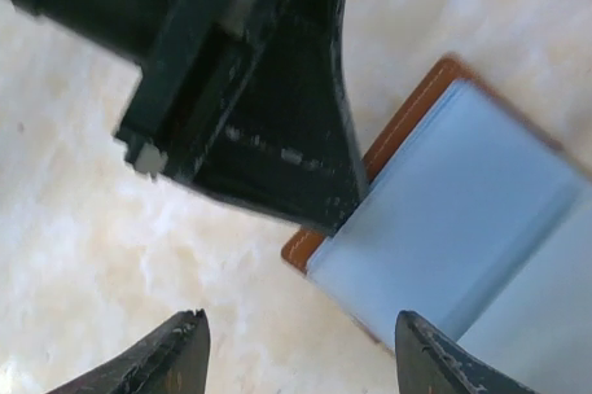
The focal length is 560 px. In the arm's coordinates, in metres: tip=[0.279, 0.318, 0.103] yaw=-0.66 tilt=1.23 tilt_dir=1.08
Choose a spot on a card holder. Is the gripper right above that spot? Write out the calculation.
Card holder: at (584, 288)
Where the gripper would land: (393, 364)
Offset right in the image ≈ 0.073 m
Offset up in the image ≈ 0.017 m
Image right, in the arm's axes = (cos(yaw), sin(yaw)) = (cos(-0.66), sin(-0.66)) = (0.790, -0.613)
Image up, in the arm's axes = (-sin(yaw), cos(yaw)) = (0.613, 0.790)
Move = offset right × image right + offset up × image up = 0.073 × (0.790, -0.613) + 0.017 × (0.613, 0.790) = (0.068, -0.031) m
New position = tip + move = (0.279, 0.318) + (0.068, -0.031) = (0.347, 0.287) m
Distance to move = √(0.068² + (-0.031)²) = 0.075 m
Lined up (within 0.02 m)? 0.075 ≥ 0.02, so no
